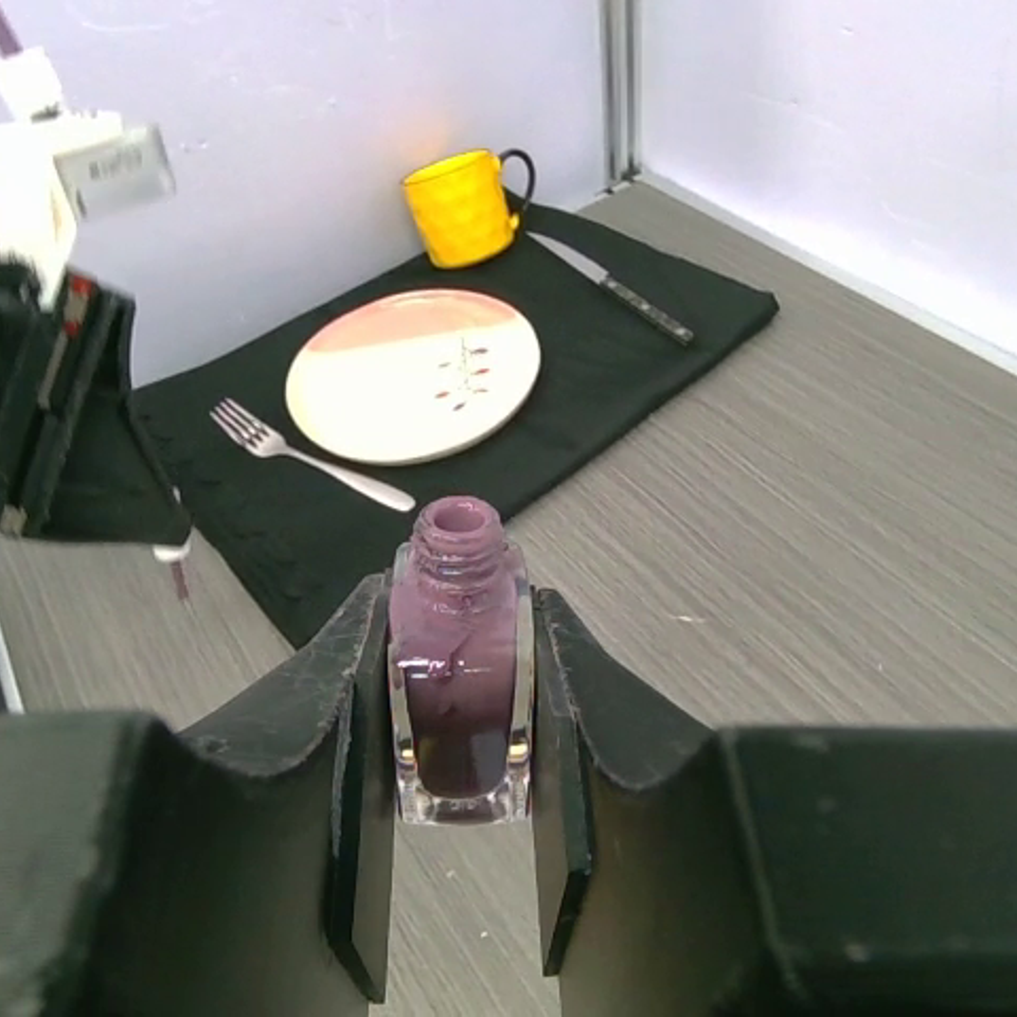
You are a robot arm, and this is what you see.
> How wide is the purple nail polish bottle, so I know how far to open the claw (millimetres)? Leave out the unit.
19
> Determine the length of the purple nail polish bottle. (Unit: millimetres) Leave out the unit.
48
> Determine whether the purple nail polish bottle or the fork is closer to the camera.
purple nail polish bottle
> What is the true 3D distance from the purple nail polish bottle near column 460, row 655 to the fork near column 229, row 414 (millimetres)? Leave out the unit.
615
